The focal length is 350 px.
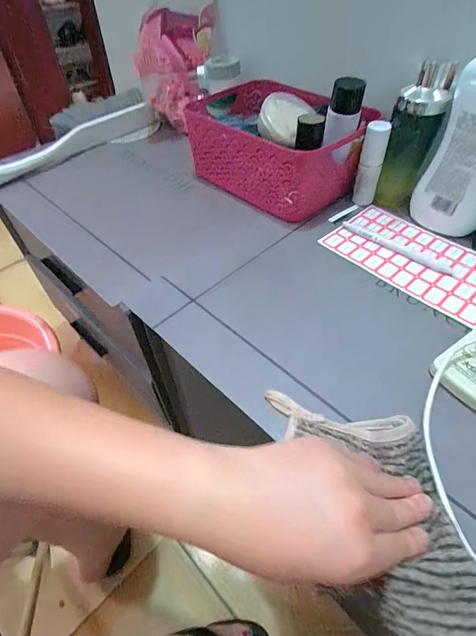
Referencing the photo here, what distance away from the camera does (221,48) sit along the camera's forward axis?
56.9 centimetres

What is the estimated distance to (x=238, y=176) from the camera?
48.7 cm

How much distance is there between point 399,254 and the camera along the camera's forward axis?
1.374 feet

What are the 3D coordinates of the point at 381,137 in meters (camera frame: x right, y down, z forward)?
(0.172, -0.216, 0.417)

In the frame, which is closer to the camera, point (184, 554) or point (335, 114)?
point (335, 114)

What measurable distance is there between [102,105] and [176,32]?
0.17 metres

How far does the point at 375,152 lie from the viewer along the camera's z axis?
1.412 ft

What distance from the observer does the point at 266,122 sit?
0.44 m

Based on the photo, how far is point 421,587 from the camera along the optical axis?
0.685 ft

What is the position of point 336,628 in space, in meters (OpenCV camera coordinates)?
(0.157, 0.490, 0.554)

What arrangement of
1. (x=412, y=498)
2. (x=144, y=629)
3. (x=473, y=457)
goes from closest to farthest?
(x=412, y=498) → (x=473, y=457) → (x=144, y=629)

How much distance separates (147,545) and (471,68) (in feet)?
2.69

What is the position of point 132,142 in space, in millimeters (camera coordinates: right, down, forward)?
(-197, -327, 649)

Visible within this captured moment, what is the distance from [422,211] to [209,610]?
0.69 metres

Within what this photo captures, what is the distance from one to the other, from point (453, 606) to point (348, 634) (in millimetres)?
472

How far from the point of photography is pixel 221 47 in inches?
22.33

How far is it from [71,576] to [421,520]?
620 mm

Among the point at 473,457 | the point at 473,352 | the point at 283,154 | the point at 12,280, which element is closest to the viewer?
the point at 473,457

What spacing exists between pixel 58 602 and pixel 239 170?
2.426ft

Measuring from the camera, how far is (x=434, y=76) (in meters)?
0.37

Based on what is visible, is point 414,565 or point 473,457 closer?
point 414,565

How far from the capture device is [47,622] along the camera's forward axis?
1.845ft

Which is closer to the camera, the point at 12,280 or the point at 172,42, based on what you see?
the point at 172,42
